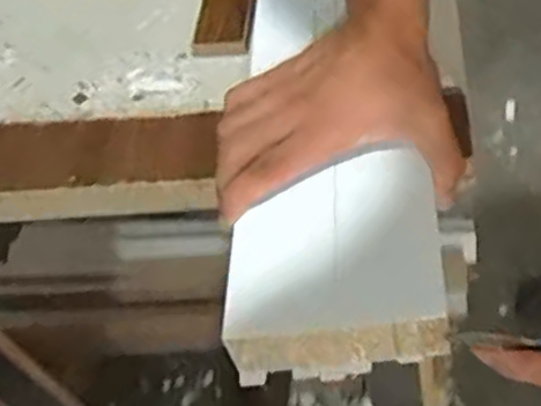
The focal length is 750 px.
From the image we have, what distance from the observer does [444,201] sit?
45.6 cm

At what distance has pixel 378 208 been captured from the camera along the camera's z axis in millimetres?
451

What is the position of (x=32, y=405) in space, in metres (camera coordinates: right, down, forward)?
(-0.347, 0.303, 1.267)

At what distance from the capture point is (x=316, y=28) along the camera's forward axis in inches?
22.79

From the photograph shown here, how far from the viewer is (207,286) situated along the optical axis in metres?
1.197

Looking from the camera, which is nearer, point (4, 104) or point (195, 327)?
point (4, 104)

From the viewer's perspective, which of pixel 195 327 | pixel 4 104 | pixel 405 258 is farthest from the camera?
pixel 195 327

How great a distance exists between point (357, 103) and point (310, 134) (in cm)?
3.5

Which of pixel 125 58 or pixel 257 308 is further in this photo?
pixel 125 58

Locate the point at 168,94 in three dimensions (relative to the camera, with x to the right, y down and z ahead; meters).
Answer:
(-0.081, -0.091, 0.640)

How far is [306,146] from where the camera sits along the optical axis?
0.468 m

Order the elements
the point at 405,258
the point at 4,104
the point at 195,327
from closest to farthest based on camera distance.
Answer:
the point at 405,258 < the point at 4,104 < the point at 195,327

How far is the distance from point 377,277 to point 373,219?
0.132 ft

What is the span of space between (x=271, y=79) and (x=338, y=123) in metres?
0.069

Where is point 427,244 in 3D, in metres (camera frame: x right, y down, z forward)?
(0.092, 0.024, 0.430)

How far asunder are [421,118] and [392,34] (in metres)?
0.057

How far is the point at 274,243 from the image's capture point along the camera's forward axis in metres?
0.462

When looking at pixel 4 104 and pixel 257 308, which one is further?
pixel 4 104

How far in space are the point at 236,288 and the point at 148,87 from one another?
10.19 inches

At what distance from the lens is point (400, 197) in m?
0.452

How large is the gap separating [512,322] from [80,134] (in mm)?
942

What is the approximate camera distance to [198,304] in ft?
3.854

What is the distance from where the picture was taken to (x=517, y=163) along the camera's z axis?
4.845 ft
